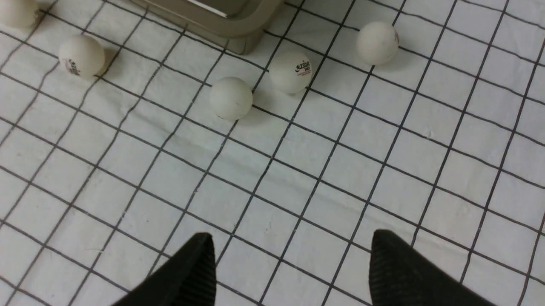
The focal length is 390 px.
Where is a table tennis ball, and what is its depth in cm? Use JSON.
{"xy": [290, 68], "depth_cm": 34.5}
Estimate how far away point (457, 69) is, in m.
0.380
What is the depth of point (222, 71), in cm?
38.7
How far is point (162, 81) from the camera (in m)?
0.384
